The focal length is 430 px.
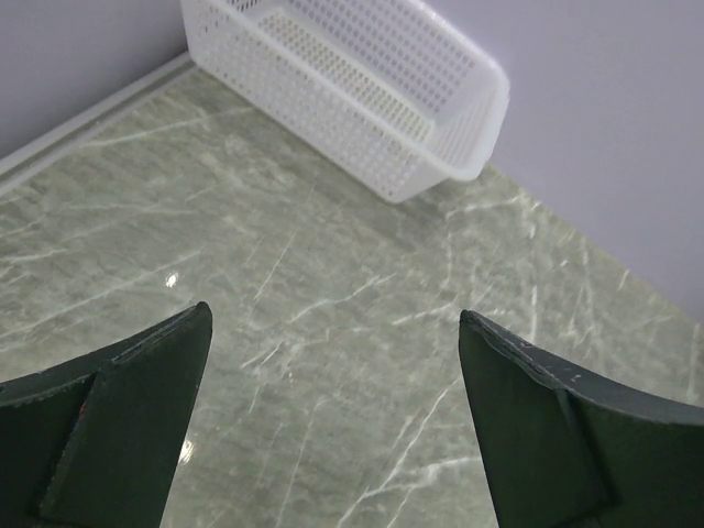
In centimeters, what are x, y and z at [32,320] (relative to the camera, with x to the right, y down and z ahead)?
(-20.9, 3.5, 27.9)

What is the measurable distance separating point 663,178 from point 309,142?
459 millimetres

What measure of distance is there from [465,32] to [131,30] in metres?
0.38

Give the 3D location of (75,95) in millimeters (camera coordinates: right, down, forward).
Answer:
(-246, -153, 380)

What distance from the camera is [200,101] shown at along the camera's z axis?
43.5 cm

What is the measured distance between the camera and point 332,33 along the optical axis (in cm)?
57.1

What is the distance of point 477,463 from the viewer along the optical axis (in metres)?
0.38

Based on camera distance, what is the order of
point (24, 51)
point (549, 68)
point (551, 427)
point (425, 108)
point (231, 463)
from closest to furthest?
point (551, 427)
point (231, 463)
point (24, 51)
point (549, 68)
point (425, 108)

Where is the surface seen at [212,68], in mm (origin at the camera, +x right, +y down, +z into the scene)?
(-142, -205, 442)

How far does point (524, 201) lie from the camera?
61.6cm

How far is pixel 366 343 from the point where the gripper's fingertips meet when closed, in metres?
0.24

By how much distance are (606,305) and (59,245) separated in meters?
0.63

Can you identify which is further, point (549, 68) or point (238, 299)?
point (549, 68)

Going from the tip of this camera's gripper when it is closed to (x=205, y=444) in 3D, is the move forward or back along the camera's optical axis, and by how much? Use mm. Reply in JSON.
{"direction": "forward", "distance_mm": 140}

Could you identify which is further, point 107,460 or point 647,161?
point 647,161

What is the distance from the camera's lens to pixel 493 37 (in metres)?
0.52

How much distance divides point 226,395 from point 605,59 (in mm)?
538

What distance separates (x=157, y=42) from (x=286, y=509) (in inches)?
17.87

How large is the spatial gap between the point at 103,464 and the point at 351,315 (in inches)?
12.19

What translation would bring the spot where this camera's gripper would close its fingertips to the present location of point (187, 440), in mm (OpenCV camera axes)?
(-103, 98, 136)

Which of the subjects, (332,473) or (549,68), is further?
(549,68)

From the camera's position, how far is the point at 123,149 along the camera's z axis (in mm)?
370

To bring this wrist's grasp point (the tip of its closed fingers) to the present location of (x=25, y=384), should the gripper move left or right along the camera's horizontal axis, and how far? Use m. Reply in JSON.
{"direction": "left", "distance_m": 0.055}

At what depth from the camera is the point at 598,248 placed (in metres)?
0.65

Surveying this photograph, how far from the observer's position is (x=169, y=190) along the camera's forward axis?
37.0 cm

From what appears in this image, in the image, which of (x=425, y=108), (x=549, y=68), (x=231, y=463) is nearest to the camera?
(x=231, y=463)

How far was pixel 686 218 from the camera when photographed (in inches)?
22.57
